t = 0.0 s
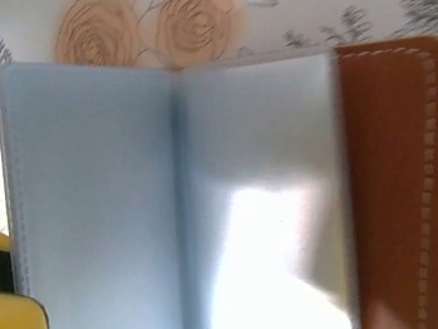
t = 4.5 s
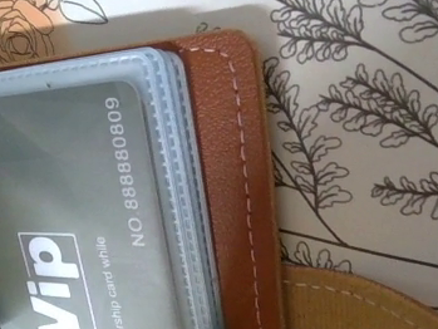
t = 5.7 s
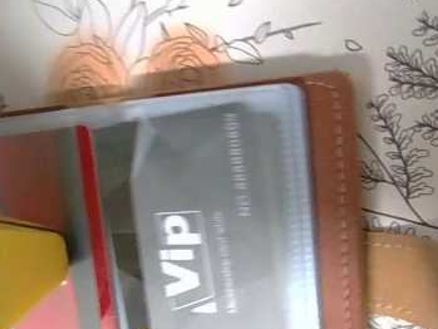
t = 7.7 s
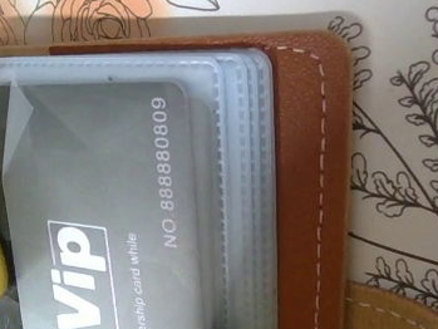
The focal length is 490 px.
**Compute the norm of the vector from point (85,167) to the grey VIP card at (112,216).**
around 0.010 meters

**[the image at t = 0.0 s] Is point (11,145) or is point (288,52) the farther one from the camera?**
point (288,52)

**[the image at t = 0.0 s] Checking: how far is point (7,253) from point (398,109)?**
around 0.086 meters

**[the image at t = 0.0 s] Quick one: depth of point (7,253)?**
around 0.100 meters

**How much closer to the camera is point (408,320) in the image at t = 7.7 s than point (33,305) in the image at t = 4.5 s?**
0.029 meters

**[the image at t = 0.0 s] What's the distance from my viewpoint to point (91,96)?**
around 0.104 meters

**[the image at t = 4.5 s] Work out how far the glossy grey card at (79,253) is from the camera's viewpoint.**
around 0.095 meters

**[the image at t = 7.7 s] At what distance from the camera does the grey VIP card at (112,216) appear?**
around 0.091 meters

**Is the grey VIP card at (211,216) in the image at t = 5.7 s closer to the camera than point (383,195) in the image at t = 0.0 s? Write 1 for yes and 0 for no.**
0

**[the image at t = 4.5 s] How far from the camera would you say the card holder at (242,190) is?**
around 0.082 meters

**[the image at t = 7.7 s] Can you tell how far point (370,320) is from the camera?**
around 0.079 meters

